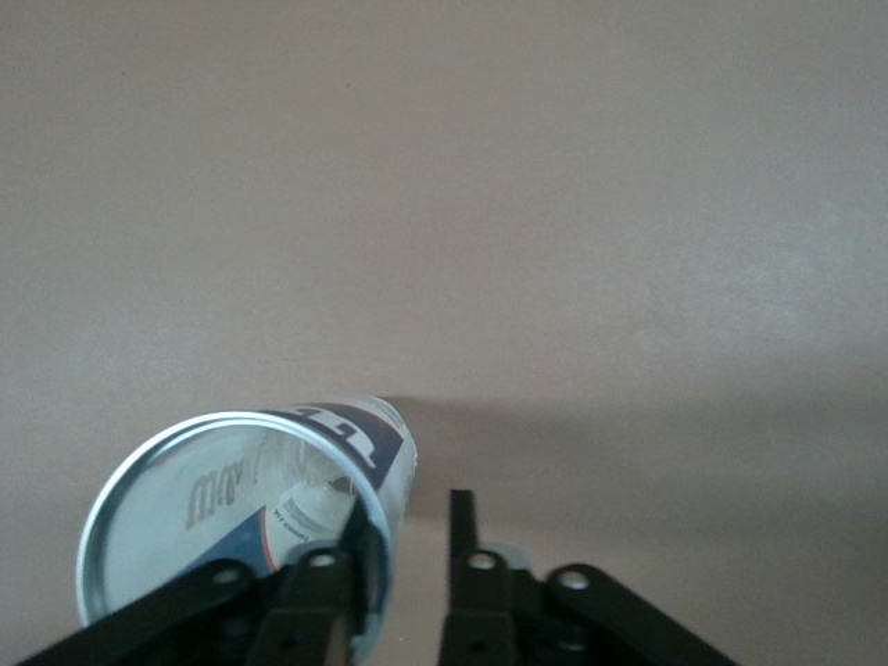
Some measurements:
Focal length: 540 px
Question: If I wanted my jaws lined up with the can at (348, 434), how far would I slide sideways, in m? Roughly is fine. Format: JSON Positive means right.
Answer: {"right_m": -0.02}

